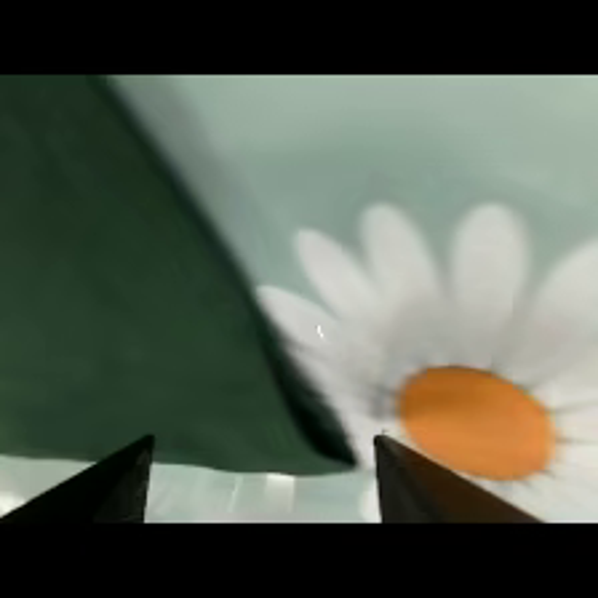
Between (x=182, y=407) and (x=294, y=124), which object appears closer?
(x=294, y=124)

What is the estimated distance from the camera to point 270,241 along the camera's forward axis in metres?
0.159

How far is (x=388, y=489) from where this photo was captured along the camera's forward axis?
0.592ft

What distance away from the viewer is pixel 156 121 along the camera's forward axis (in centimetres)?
15.0

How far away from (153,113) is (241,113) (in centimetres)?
2.4

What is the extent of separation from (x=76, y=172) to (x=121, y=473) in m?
0.085

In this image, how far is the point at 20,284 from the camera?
218mm

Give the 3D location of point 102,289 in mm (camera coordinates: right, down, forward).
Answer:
(-52, -14, 202)

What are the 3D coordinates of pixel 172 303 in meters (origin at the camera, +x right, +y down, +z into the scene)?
(-0.027, -0.009, 0.192)

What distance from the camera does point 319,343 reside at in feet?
0.575

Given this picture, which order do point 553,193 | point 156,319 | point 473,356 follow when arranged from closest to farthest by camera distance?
point 553,193
point 473,356
point 156,319

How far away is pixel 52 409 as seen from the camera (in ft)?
0.880

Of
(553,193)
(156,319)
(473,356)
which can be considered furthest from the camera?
(156,319)

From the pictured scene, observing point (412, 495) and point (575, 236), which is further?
point (412, 495)

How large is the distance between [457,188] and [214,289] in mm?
77

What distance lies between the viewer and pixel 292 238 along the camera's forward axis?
6.11 inches

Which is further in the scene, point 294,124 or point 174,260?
point 174,260

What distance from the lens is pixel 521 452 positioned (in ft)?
0.548

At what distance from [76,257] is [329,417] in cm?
9.6

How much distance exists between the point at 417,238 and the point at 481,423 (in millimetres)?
58

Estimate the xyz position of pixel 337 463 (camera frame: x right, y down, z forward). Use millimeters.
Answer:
(27, 44, 208)

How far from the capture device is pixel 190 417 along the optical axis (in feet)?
0.749
